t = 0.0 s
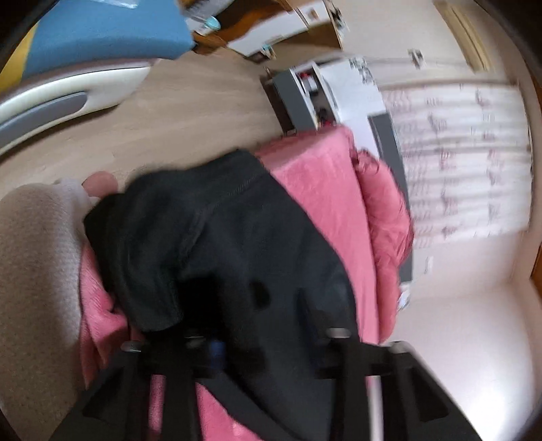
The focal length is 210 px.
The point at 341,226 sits 0.49 meters from the camera.
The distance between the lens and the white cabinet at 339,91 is 1.35 meters.
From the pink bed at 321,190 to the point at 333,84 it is 1.56 meters.
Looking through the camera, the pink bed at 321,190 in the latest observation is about 0.42 meters away.
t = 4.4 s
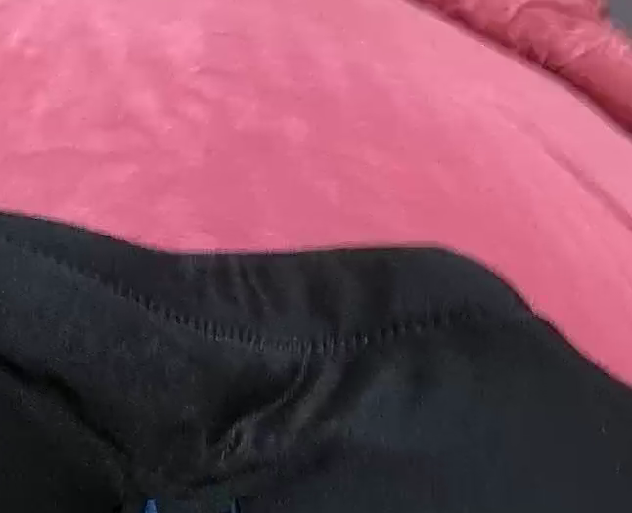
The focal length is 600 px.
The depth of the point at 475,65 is 0.78 meters.
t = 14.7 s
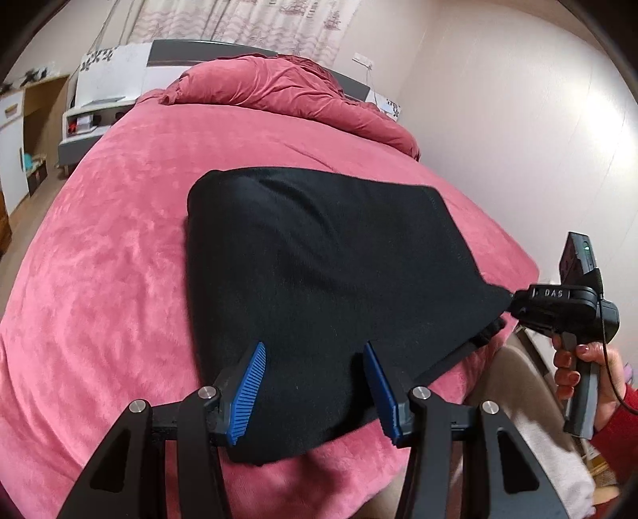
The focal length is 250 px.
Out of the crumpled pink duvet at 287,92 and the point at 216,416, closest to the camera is the point at 216,416.
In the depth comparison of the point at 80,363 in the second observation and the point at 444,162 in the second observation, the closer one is the point at 80,363 in the second observation.
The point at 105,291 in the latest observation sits 0.15 meters from the camera.
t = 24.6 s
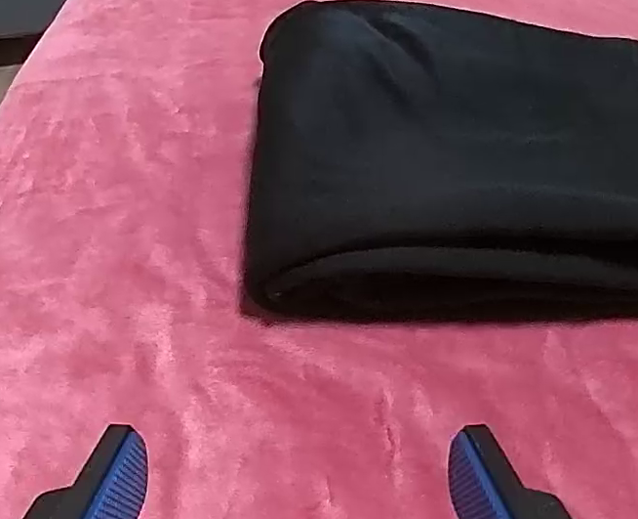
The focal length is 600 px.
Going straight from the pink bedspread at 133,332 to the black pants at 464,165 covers 0.17 meters.
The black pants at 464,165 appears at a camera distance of 0.27 meters.
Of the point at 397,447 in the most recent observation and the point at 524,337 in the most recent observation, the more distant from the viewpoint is the point at 524,337 in the most recent observation.
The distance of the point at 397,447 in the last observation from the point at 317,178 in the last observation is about 0.13 meters.
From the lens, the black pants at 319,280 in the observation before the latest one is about 0.17 meters away.
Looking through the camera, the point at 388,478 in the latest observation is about 0.23 meters away.
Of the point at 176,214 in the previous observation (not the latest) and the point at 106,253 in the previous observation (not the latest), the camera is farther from the point at 176,214 in the previous observation (not the latest).
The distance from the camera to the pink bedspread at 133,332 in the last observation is 0.27 meters.
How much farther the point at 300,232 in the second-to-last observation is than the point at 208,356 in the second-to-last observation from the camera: 0.06 meters.
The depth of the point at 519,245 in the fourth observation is 0.26 meters.
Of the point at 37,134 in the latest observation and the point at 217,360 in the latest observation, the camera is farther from the point at 37,134 in the latest observation.
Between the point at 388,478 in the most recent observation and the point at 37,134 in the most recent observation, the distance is 0.31 meters.
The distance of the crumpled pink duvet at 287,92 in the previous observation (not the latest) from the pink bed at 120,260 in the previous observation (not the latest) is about 1.15 meters.
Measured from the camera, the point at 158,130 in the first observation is 0.58 meters away.
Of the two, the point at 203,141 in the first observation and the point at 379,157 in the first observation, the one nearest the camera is the point at 203,141 in the first observation.
